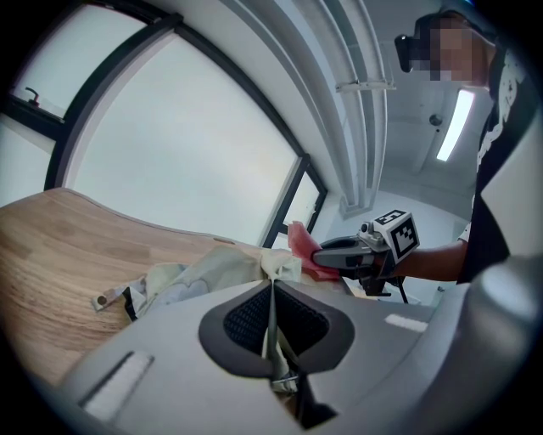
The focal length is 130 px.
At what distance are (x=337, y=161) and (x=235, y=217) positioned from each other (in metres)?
1.35

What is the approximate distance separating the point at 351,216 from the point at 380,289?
270.4cm

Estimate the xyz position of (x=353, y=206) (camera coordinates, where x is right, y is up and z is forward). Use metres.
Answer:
(1.771, 0.203, 2.470)

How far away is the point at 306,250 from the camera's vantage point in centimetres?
22.6

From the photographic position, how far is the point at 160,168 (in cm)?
57.9

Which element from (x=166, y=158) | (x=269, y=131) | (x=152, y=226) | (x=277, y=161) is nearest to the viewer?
(x=152, y=226)

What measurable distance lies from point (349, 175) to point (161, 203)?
2.13 m

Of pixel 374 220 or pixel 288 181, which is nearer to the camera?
pixel 374 220

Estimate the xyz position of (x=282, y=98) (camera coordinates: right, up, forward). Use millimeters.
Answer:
(88, 874, 751)

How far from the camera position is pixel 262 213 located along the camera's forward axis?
1269 mm

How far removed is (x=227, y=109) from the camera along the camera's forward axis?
2.349 ft

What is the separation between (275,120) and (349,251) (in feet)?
3.87

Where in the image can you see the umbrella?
(204, 277)

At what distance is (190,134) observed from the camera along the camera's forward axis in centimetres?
62.9

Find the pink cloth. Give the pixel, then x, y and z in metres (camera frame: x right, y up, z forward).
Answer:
(301, 245), at (0.056, -0.056, 0.228)

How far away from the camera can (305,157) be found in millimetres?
1342

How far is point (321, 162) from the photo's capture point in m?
1.37

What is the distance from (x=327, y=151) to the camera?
113.3cm

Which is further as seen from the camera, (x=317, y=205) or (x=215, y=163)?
(x=317, y=205)
